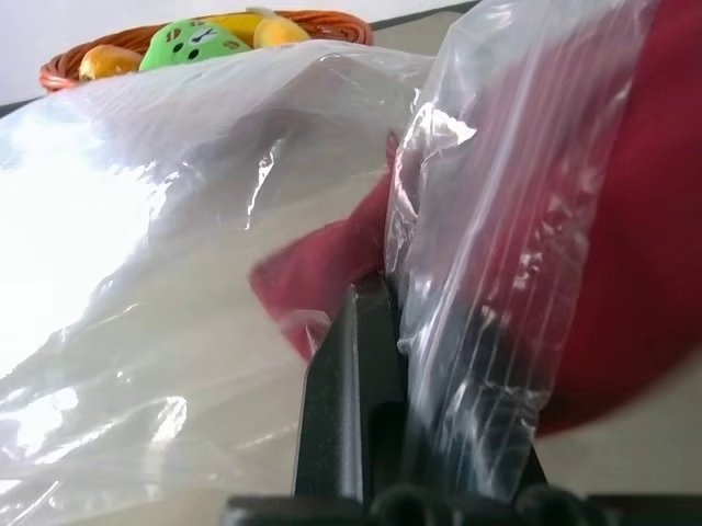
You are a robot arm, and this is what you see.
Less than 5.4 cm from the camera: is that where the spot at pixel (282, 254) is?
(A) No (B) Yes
(A)
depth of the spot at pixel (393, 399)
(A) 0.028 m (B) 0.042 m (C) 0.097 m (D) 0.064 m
(D)
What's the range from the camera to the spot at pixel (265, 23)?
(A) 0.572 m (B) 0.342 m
(B)
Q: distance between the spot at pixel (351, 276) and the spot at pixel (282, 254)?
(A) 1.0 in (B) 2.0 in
(A)
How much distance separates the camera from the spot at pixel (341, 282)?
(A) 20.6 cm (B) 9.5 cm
(B)
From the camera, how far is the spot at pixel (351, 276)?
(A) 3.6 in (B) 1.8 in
(A)
